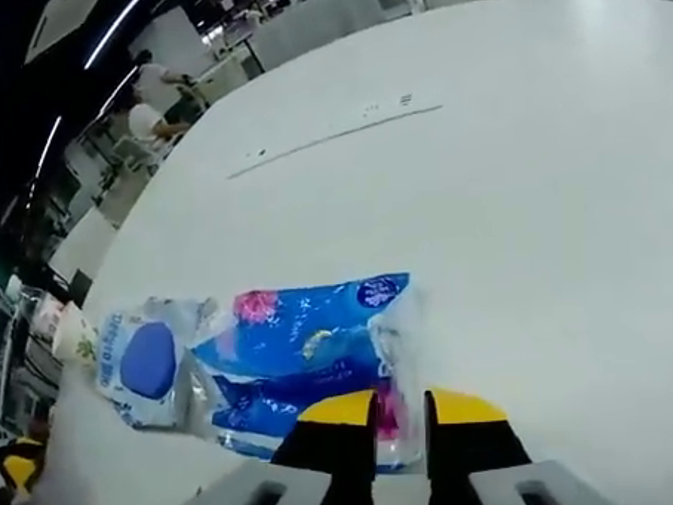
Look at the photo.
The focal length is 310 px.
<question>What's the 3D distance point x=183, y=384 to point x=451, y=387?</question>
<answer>My estimate is 18.2 cm.</answer>
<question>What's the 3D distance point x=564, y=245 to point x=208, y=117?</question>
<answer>My estimate is 95.6 cm.</answer>
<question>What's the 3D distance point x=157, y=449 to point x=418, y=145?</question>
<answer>My estimate is 35.0 cm.</answer>
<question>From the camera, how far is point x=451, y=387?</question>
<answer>Looks like 13.3 cm.</answer>
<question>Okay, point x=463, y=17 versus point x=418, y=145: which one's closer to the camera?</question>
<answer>Point x=418, y=145 is closer.</answer>
